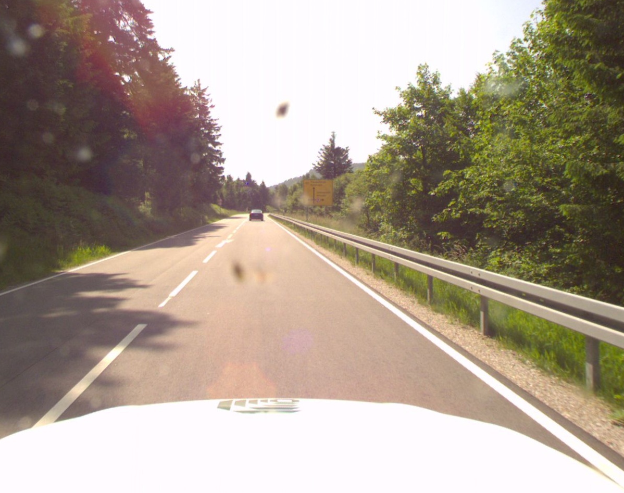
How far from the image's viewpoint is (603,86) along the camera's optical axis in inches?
448

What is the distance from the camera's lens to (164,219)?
40178 millimetres

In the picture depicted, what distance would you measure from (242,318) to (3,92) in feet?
57.3

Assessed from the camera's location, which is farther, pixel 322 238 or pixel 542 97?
pixel 322 238

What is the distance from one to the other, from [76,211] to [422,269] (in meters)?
18.2

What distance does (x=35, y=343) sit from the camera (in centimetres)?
564

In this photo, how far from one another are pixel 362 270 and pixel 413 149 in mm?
16411

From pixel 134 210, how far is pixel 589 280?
96.8 feet

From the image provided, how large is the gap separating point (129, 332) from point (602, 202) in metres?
11.9

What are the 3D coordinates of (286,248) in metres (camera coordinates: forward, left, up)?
(19.11, 1.11, -0.04)

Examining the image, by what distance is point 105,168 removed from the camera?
35.1 metres

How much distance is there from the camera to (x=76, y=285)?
10171 mm

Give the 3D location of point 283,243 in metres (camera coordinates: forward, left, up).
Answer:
(22.13, 1.43, 0.17)

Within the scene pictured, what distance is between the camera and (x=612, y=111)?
12.7m

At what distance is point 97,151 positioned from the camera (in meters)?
33.6

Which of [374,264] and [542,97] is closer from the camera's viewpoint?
[374,264]

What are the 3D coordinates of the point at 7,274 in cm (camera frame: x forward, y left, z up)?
(1211, 784, -73)

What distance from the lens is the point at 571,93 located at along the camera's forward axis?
1626cm

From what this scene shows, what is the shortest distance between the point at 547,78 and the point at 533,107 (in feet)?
7.35

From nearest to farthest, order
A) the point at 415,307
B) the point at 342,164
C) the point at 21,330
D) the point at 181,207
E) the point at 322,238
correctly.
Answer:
the point at 21,330 < the point at 415,307 < the point at 322,238 < the point at 181,207 < the point at 342,164

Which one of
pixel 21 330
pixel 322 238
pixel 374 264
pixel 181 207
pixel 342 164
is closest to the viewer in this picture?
pixel 21 330

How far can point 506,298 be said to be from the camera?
19.1ft
